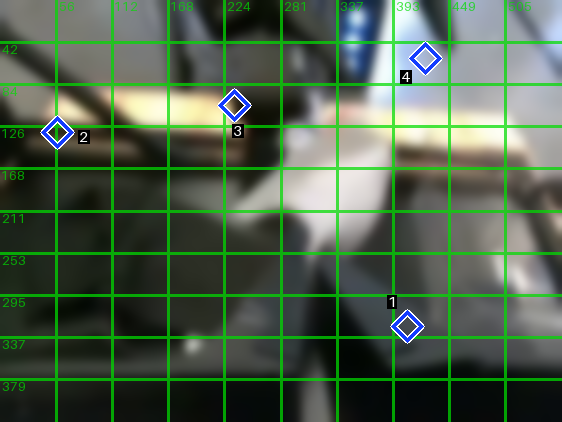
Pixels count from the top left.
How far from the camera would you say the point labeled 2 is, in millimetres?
641
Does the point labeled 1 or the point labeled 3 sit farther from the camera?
point labeled 3
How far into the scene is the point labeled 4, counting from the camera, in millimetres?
2544
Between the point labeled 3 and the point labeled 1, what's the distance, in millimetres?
499
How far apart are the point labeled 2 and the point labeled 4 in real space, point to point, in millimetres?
2355
